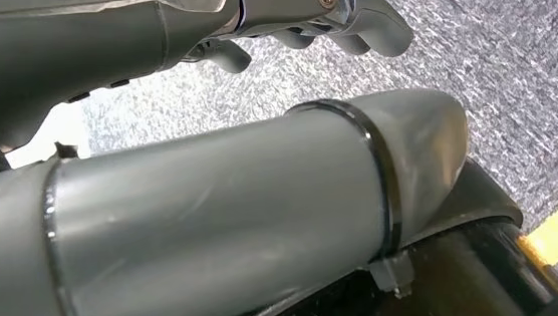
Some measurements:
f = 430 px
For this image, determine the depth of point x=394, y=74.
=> Point x=394, y=74 sits about 68.0 centimetres away.
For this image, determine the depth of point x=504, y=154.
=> Point x=504, y=154 sits about 54.9 centimetres away.
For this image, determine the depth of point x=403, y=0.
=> Point x=403, y=0 sits about 68.2 centimetres away.
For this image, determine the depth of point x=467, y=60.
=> Point x=467, y=60 sits about 59.8 centimetres away.
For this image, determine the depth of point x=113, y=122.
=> Point x=113, y=122 sits about 134.5 centimetres away.
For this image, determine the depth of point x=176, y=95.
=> Point x=176, y=95 sits about 111.3 centimetres away.
